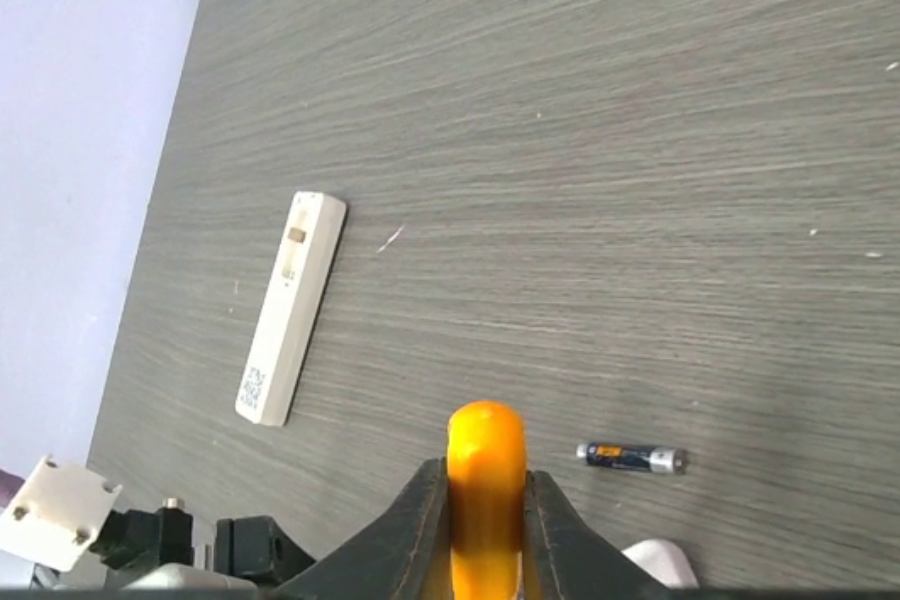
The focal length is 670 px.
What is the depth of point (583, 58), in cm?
30.7
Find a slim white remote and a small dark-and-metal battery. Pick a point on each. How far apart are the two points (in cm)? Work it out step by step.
Slim white remote: pixel (314, 222), depth ≈ 40.7 cm
Small dark-and-metal battery: pixel (600, 455), depth ≈ 25.7 cm
Difference in the image plane ≈ 20.1 cm
Depth difference = 40.7 − 25.7 = 15.0 cm
Straight-line distance = √(difference in the image plane² + depth difference²) = √(20.1² + 15.0²) = 25.1 cm
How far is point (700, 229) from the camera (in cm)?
25.4
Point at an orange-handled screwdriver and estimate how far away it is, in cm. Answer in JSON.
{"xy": [487, 441], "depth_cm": 12.5}
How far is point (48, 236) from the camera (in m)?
0.665
